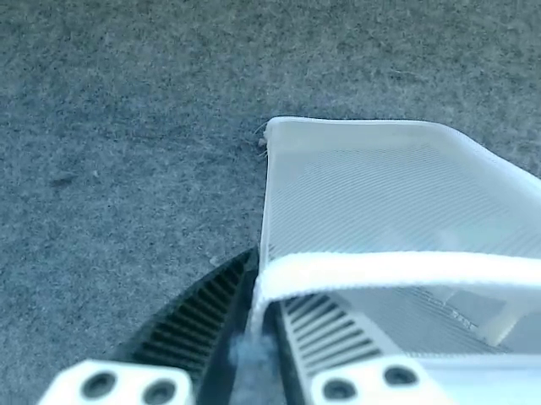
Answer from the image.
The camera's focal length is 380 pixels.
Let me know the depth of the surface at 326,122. 28.1 centimeters
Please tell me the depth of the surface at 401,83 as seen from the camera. 28.8 centimeters
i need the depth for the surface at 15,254 30.6 centimeters
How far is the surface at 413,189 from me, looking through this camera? 25.1 centimeters
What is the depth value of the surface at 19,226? 30.8 centimeters
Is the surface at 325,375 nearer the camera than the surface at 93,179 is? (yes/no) Yes
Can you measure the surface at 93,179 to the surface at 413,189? 24.1 centimeters
